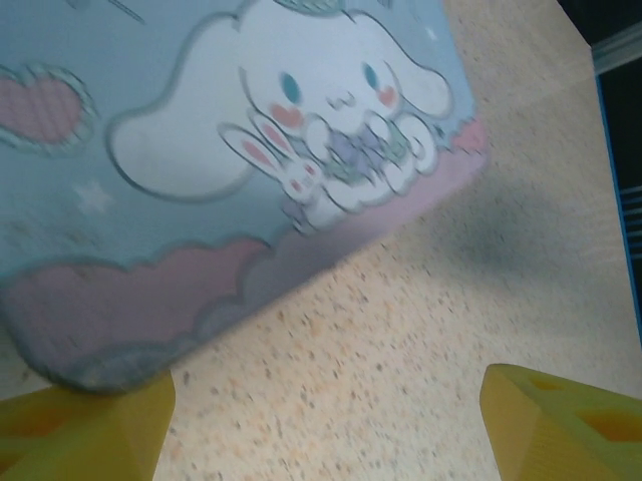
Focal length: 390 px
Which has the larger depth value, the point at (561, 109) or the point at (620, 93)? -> point at (620, 93)
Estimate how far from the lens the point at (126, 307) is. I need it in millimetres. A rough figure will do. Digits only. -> 66
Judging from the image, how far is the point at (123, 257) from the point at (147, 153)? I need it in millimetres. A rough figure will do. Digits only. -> 20
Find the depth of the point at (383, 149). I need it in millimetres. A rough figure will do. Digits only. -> 120
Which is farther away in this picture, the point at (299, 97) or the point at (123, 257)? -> point at (299, 97)
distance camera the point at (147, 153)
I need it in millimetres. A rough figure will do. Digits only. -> 73
